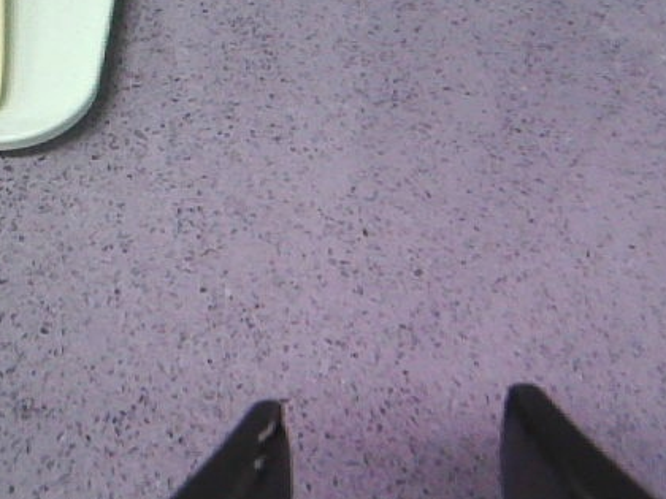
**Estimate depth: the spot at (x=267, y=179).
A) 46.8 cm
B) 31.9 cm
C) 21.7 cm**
B

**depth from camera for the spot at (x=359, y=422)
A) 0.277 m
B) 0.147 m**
A

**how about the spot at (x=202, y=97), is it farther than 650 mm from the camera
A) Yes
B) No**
B

